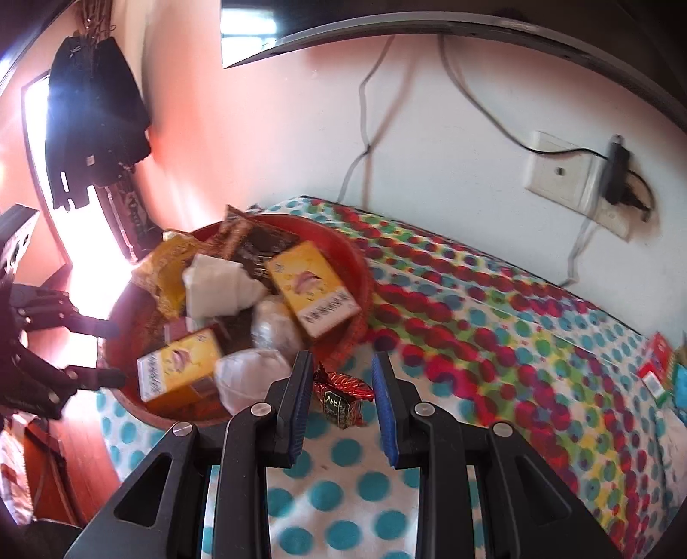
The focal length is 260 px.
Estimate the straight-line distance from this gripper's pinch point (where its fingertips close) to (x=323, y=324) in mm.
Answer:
103

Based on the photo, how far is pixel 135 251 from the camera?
1.096 m

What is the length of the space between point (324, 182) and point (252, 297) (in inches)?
13.33

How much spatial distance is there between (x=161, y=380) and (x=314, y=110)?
475 millimetres

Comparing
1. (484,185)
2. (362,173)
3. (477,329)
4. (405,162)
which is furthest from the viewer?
(362,173)

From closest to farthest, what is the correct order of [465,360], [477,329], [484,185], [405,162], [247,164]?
[465,360] → [477,329] → [484,185] → [405,162] → [247,164]

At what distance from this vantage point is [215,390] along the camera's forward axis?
0.206 metres

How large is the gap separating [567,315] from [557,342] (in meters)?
0.061

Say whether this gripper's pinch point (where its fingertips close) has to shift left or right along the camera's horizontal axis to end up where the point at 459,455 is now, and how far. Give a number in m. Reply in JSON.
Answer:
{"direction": "right", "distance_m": 0.029}

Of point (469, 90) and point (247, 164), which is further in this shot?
point (247, 164)

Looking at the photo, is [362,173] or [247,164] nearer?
[362,173]

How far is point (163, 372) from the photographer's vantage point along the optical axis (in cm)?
18.8

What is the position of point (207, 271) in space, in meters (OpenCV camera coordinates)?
(-0.128, -0.018, 0.225)

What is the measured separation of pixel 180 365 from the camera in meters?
0.196

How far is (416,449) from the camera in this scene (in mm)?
64

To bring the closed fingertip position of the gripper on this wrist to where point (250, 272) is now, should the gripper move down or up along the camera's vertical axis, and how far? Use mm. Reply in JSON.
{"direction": "up", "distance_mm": 58}

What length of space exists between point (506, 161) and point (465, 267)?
0.529 ft

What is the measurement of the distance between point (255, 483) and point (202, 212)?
1116 mm

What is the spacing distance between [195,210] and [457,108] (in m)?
1.064

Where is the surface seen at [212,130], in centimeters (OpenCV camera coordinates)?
(-38.7, -47.5, 60.6)

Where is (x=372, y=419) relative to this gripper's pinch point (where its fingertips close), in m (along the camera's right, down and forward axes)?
(0.022, 0.066, 0.064)

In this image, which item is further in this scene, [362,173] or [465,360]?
[362,173]

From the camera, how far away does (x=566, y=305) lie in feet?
0.881

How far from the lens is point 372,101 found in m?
0.334

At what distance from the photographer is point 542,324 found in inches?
9.91

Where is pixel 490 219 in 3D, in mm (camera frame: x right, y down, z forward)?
(215, -105, 335)

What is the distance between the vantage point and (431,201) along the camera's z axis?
38.2 cm
